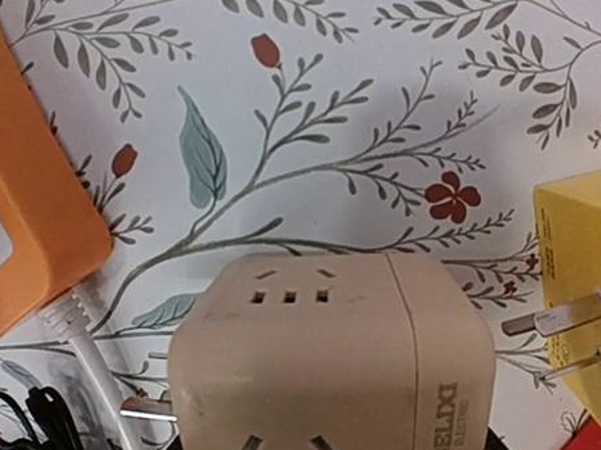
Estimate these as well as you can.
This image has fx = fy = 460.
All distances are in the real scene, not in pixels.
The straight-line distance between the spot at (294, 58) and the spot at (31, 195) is 8 cm.
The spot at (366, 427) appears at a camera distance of 7 cm.
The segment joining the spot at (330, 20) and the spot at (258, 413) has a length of 10 cm.
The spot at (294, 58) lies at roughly 11 cm from the camera.
